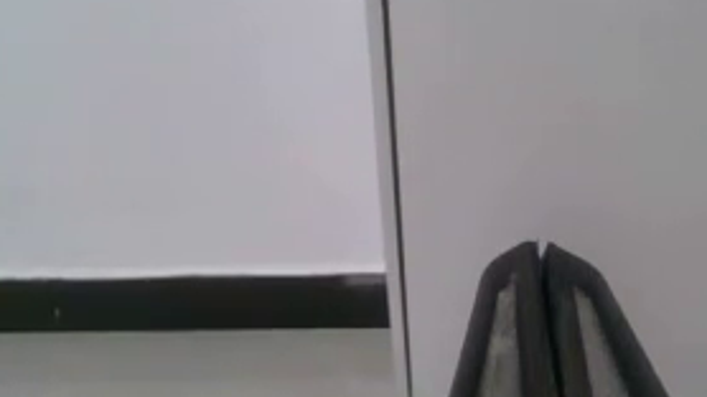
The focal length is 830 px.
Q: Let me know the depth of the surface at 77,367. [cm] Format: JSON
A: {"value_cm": 83.0}
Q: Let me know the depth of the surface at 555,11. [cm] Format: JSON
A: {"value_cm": 42.5}
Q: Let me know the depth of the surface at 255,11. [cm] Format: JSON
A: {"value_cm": 69.8}
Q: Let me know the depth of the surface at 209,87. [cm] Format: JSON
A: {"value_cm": 73.3}
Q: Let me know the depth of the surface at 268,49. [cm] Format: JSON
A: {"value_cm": 71.2}
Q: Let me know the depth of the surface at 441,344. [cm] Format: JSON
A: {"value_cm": 54.7}
